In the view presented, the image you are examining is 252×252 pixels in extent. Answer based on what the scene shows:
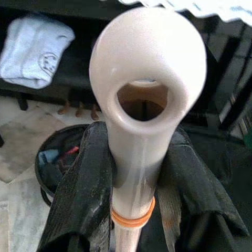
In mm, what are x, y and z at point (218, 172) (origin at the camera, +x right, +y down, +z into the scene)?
(317, 160, 745)

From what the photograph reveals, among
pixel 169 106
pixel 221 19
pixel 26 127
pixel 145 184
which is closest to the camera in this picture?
pixel 169 106

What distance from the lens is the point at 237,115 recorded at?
0.872m

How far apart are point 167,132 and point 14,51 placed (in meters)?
0.658

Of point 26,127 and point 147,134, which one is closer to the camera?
point 147,134

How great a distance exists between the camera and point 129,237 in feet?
0.388

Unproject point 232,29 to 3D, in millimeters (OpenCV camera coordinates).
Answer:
(257, -234, 521)

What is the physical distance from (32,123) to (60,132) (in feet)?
1.551

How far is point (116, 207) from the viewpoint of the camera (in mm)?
104

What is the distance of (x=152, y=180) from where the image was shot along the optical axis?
84 mm

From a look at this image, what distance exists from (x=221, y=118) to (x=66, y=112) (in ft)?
2.621

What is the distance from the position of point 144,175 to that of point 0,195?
96.0cm

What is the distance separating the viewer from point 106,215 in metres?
0.060

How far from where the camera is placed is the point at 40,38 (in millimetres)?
614

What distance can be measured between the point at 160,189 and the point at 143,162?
17 mm

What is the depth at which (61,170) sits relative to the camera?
634 mm

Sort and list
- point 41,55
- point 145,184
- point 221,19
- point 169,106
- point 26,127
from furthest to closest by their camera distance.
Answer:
point 26,127 > point 41,55 > point 221,19 > point 145,184 > point 169,106

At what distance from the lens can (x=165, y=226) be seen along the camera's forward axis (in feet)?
0.254

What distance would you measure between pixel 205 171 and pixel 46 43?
65.8cm

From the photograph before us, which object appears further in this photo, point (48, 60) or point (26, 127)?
point (26, 127)

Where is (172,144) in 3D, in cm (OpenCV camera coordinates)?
(1.7, 0.6, 7.6)

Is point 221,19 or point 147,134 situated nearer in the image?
point 147,134

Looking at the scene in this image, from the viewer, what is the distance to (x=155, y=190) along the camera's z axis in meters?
0.094
